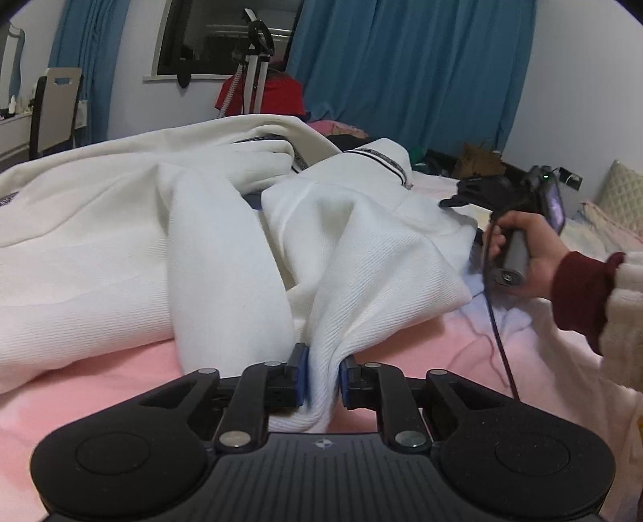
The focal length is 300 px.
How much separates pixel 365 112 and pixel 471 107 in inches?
31.89

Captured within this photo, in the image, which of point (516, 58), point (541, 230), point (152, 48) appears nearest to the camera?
point (541, 230)

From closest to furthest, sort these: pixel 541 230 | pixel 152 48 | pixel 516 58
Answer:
pixel 541 230 < pixel 152 48 < pixel 516 58

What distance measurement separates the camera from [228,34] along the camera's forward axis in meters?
1.331

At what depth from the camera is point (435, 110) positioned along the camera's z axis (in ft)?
5.459

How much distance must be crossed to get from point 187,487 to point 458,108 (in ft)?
7.437

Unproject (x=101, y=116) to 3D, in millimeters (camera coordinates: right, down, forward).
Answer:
(-1426, -1035, 1301)

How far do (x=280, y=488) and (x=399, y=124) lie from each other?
2.048 meters

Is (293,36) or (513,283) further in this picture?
(293,36)

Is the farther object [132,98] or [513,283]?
[132,98]

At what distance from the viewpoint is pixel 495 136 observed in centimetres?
184.9

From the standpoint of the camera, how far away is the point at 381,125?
5.638 feet

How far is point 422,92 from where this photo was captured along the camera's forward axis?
1.619 metres

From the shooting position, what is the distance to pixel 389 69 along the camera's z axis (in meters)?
1.500

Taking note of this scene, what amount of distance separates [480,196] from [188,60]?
192.4 cm

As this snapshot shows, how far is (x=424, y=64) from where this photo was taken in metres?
1.480

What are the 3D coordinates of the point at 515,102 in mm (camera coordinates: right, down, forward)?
(1488, -1367, 1680)

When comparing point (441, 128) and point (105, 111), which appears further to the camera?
point (441, 128)

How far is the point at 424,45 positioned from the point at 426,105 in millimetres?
430

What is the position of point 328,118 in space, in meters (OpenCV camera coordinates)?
(0.025, -0.930, 1.573)

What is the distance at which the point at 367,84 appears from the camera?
154.7 centimetres

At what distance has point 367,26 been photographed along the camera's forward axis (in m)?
1.292

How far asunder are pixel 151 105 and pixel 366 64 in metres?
1.352
